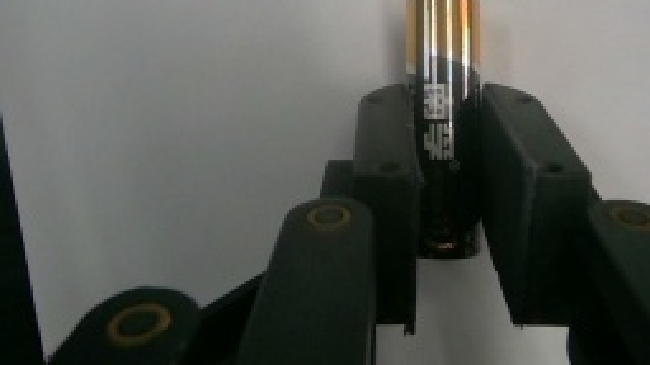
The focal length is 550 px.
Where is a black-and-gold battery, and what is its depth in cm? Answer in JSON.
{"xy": [443, 11], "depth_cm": 9.1}
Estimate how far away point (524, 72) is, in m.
0.118
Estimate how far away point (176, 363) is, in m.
0.052
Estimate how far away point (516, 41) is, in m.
0.119
